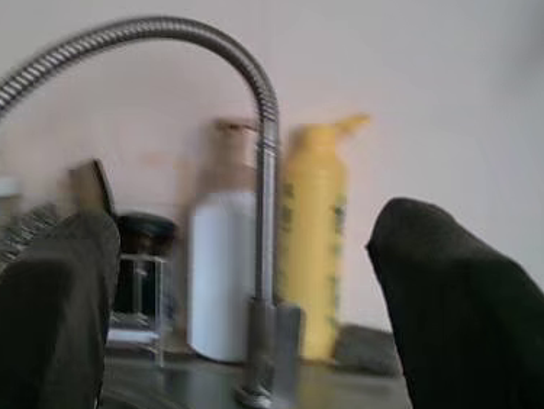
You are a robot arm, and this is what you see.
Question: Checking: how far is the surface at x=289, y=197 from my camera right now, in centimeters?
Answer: 47.0 cm.

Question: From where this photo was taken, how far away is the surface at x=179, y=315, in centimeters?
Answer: 47.1 cm.

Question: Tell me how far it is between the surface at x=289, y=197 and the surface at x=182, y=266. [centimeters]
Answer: 10.2 cm.

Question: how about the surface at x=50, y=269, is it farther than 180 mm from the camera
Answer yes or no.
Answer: No.

